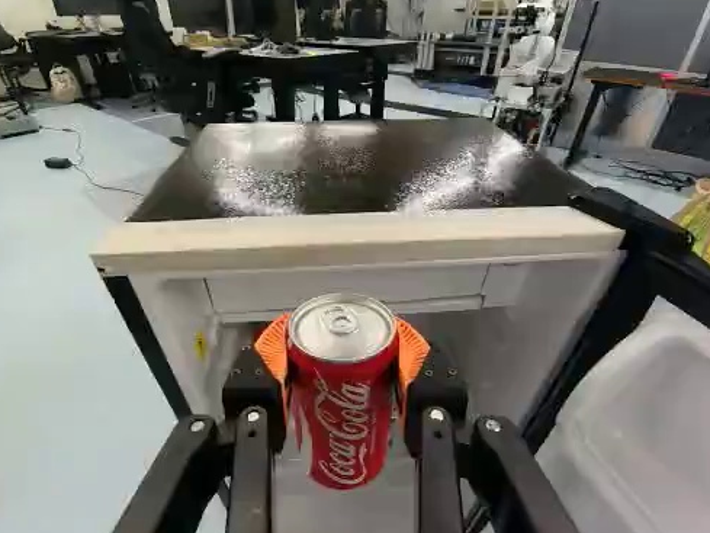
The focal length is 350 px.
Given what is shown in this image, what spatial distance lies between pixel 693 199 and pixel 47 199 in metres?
3.703

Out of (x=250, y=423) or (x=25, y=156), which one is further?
(x=25, y=156)

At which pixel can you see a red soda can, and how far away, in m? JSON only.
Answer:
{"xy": [346, 424], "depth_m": 0.178}

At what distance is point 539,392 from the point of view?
0.419m

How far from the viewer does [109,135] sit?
3.200 metres

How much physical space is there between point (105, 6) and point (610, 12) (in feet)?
15.266

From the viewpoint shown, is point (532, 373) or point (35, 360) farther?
point (35, 360)

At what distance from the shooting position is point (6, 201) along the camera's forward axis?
2.076 meters

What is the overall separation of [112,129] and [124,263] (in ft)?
13.250

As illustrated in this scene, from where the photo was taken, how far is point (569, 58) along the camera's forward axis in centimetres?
268.8

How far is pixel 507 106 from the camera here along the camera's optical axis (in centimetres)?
279.3

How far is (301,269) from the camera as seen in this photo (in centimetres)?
27.9

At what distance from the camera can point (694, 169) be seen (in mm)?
2662

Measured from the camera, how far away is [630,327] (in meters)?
0.307

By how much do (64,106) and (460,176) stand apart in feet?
18.470

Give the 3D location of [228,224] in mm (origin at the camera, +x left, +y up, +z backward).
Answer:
(107, 35, -291)

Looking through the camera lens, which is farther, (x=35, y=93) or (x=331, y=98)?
(x=35, y=93)

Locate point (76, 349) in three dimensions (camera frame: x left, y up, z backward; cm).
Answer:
(97.3, -28.9, -115.4)
